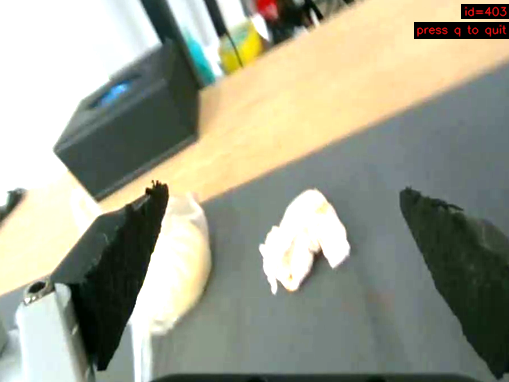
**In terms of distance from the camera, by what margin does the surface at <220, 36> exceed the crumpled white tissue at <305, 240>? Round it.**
89 cm

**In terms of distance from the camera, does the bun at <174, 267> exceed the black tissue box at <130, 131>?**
No

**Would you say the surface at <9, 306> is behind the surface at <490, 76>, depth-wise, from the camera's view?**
Yes

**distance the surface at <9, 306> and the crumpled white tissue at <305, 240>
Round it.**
45 cm

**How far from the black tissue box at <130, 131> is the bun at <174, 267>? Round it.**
23 cm

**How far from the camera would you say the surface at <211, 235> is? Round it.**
32 cm

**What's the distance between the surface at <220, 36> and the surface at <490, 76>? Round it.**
100 cm

